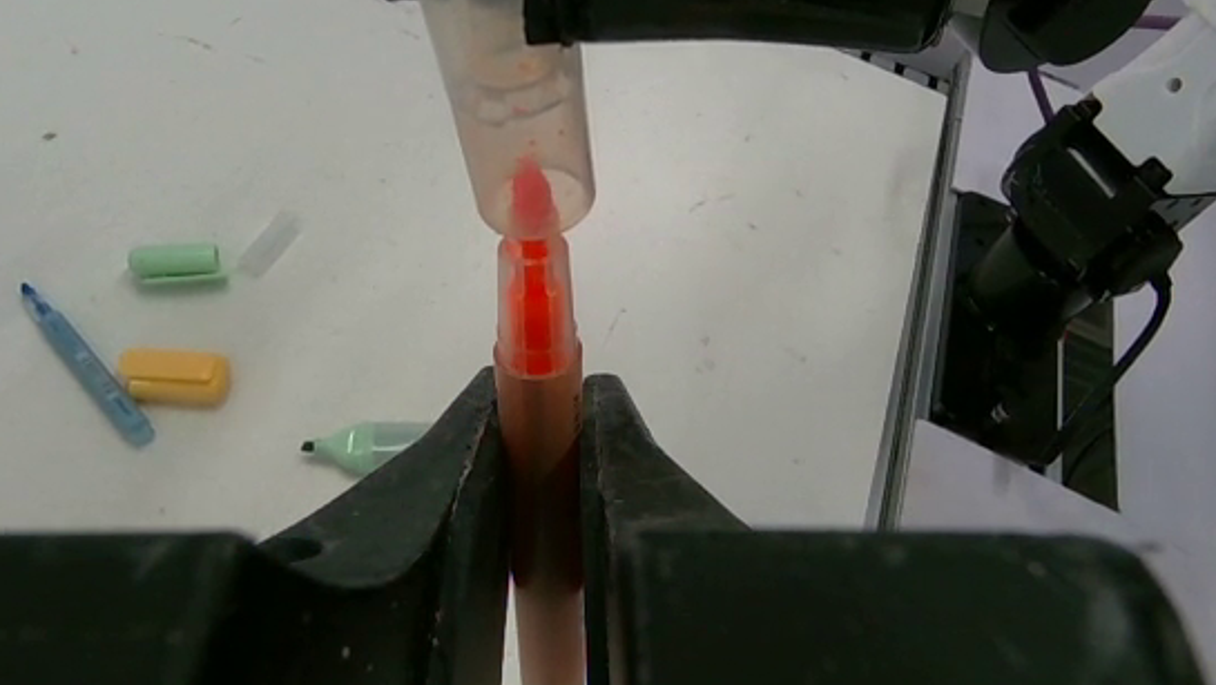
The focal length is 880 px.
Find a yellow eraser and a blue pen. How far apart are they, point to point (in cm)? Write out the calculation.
Yellow eraser: pixel (166, 375), depth ≈ 38.8 cm
Blue pen: pixel (88, 369), depth ≈ 39.1 cm
Gap in the image plane ≈ 3.7 cm
Depth gap = 39.1 − 38.8 = 0.3 cm
Total distance = √(gap in the image plane² + depth gap²) = √(3.7² + 0.3²) = 3.7 cm
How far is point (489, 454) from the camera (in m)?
0.109
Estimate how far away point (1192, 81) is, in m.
0.385
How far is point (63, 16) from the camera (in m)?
0.537
